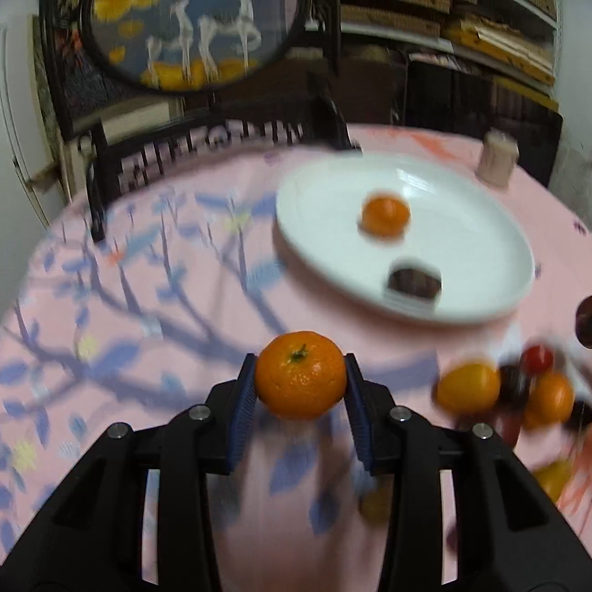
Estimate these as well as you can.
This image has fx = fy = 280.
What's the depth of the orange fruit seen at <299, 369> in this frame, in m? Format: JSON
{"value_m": 0.101}
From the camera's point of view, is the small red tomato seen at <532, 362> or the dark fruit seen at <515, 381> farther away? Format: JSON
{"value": "small red tomato"}
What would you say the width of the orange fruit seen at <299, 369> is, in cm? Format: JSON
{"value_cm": 3.6}
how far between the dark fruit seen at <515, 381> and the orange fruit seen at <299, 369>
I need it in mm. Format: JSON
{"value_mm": 133}
